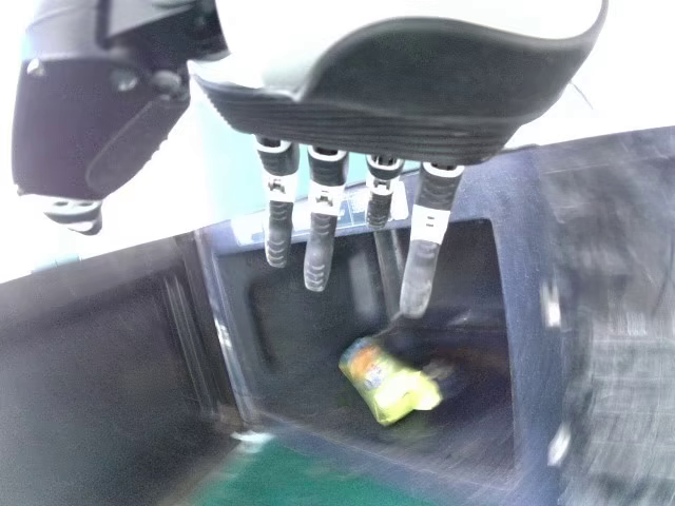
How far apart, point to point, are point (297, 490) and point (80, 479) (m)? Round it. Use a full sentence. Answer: Going straight from point (297, 490) to point (80, 479) covers 0.20 metres.
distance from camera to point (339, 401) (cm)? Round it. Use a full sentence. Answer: The distance from the camera to point (339, 401) is 40 centimetres.
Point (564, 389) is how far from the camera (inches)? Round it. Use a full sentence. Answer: Point (564, 389) lies at roughly 7 inches from the camera.
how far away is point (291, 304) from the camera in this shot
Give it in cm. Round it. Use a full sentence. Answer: The distance from the camera to point (291, 304) is 47 centimetres.
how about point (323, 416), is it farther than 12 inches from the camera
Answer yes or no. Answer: yes
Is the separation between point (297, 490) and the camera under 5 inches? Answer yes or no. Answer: no
